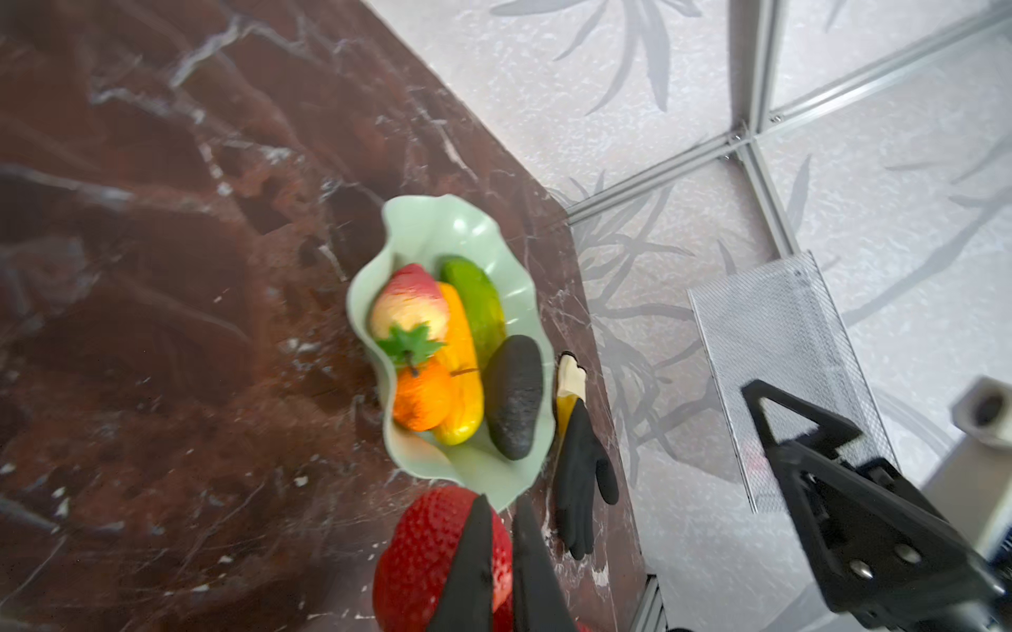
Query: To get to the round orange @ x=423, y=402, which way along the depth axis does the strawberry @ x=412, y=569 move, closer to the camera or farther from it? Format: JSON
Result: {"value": "farther"}
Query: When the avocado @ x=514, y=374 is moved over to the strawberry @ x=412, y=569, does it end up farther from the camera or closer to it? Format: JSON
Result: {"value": "closer"}
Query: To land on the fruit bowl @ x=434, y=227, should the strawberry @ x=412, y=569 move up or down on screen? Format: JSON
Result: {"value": "up"}
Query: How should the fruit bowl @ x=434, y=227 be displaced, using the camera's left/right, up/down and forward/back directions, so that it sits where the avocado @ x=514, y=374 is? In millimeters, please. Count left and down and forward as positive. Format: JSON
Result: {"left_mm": -64, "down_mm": 108, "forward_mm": -6}
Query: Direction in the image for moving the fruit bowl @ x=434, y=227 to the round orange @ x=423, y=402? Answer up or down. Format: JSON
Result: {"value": "down"}
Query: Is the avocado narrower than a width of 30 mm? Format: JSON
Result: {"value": false}
